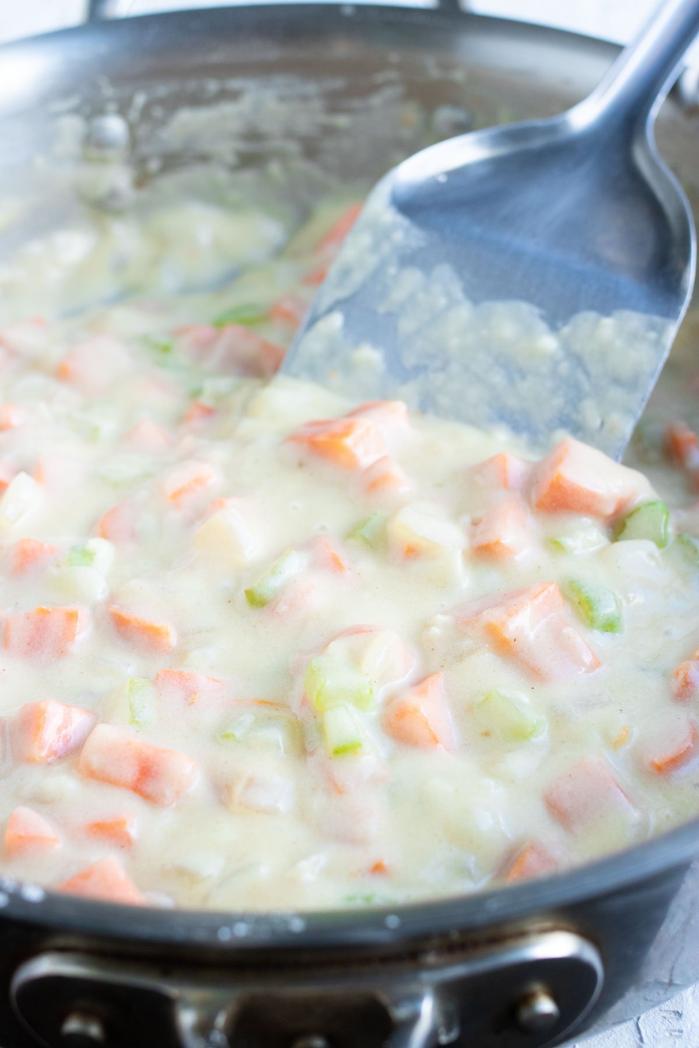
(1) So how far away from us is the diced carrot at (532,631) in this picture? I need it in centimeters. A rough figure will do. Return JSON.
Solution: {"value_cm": 24}
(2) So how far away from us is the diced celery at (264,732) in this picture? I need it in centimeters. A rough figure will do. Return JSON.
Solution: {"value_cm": 23}
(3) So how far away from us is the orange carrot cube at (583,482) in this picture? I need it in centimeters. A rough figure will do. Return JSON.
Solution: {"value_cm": 26}
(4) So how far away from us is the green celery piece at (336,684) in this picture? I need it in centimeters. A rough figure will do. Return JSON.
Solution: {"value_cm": 24}
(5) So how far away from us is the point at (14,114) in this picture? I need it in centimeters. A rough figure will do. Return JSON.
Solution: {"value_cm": 33}
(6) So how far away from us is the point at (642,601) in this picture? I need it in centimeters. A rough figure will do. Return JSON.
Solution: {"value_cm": 26}
